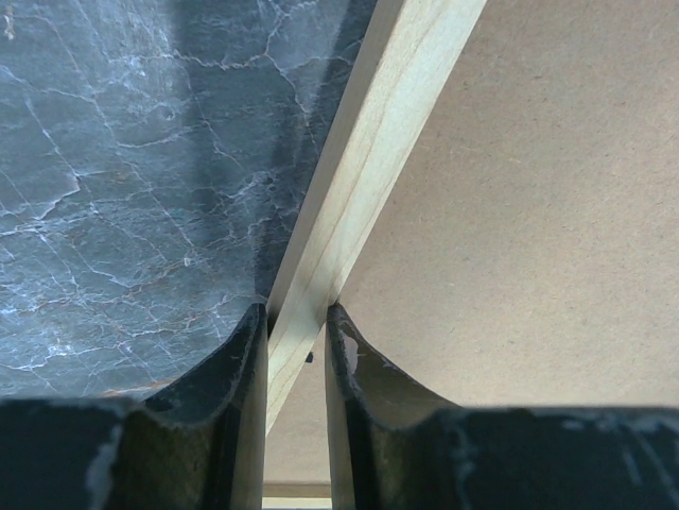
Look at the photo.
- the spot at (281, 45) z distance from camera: 0.10 m.
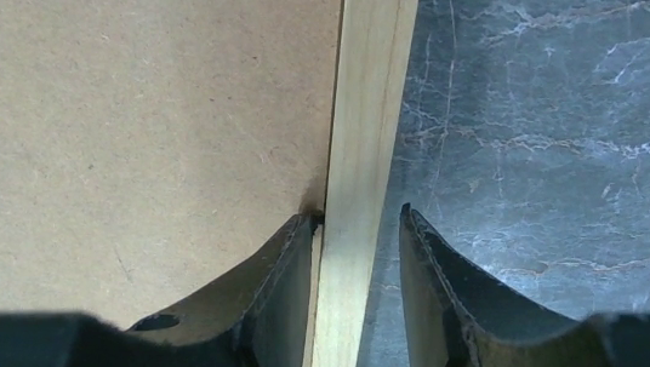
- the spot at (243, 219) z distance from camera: 0.16 m.
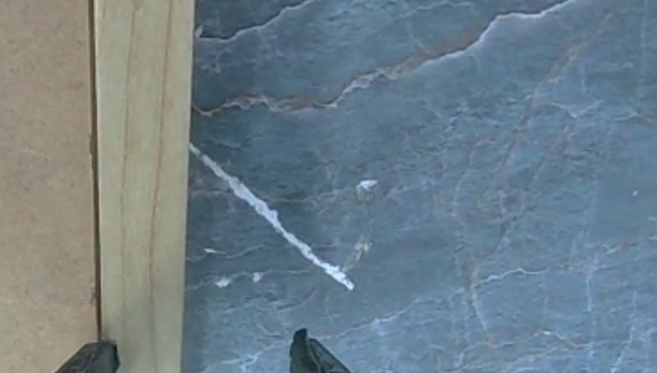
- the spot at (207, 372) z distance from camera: 0.17 m.
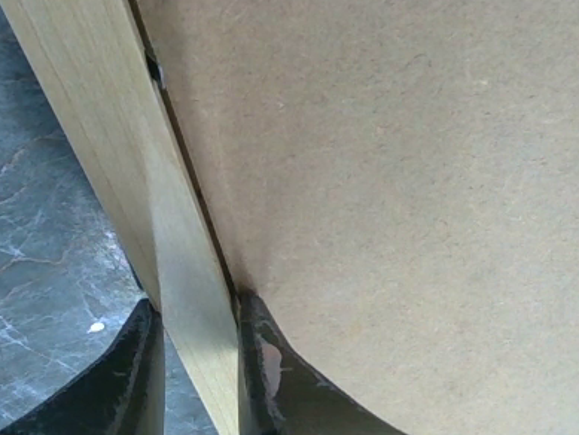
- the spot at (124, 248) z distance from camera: 0.13 m.
